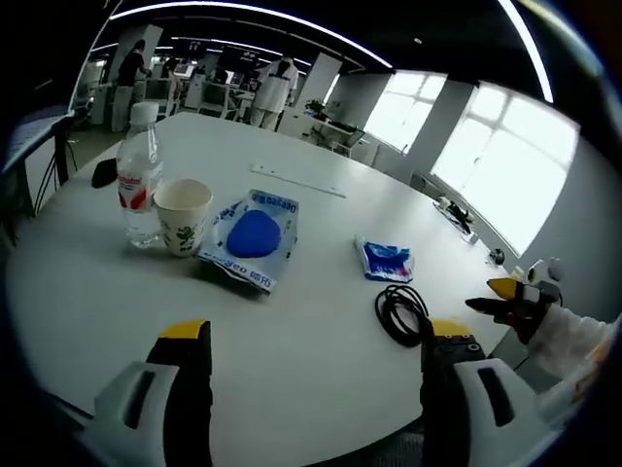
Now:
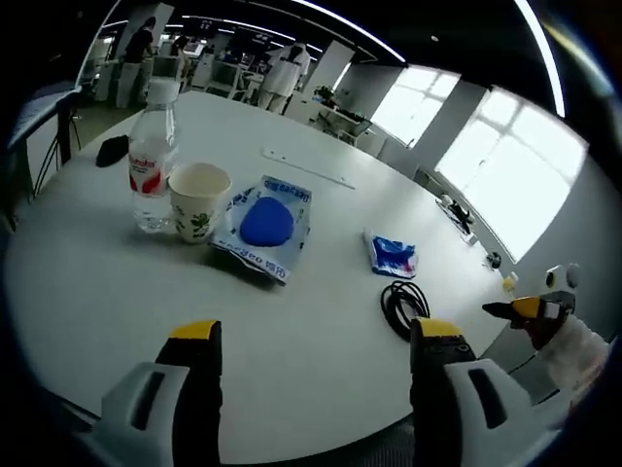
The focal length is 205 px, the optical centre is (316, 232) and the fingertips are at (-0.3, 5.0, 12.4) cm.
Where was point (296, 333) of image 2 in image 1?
[285, 342]
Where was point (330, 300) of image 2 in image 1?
[321, 308]
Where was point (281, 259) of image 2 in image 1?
[267, 269]
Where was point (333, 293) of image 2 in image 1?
[324, 301]
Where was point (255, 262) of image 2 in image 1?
[239, 272]
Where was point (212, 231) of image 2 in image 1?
[199, 244]
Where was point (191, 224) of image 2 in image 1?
[177, 237]
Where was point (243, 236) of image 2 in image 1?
[230, 249]
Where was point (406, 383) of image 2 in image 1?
[413, 385]
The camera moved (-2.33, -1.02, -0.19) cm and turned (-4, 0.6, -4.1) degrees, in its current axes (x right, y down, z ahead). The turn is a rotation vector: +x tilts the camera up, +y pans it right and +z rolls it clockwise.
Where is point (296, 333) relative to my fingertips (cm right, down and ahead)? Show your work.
Match in image 1: (285, 342)
Lens distortion: too large to triangulate
Depth by eye ≈ 21.1 cm
Right of the camera ≈ -2.2 cm
Down from the camera ≈ 11.4 cm
From the fingertips = (right, down, depth) − fingertips = (-2.2, 11.4, 21.1) − (-0.3, 5.0, 12.4) = (-1.9, 6.4, 8.7) cm
Would closing now pinch that exact spot? no
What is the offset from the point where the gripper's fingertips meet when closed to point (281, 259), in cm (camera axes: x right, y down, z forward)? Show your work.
Match in image 1: (267, 269)
Lens distortion: small
Without the rotation = (267, 269) rotated by (4, -0.6, 4.1) degrees = (263, 251)
Disparity in x = 263 − 281 = -18 px
Pixels from centre = 263 − 316 = -53 px
Depth = (focal length × move right − pixels from centre × move ahead) / disparity = (205 × (-2.33) − (-53) × (-0.19)) / (-18) = (-477.65 − 10.07) / (-18) = -487.72 / (-18) = 27.1 cm
Right of the camera = (x − centre x) × depth / focal length = (281 − 316) × 27.1 / 205 = -4.6 cm
Down from the camera = (y − centre y) × depth / focal length = (259 − 232) × 27.1 / 205 = 3.6 cm
From the fingertips = (right, down, depth) − fingertips = (-4.6, 3.6, 27.1) − (-0.3, 5.0, 12.4) = (-4.3, -1.4, 14.7) cm
Would closing now pinch that exact spot? no
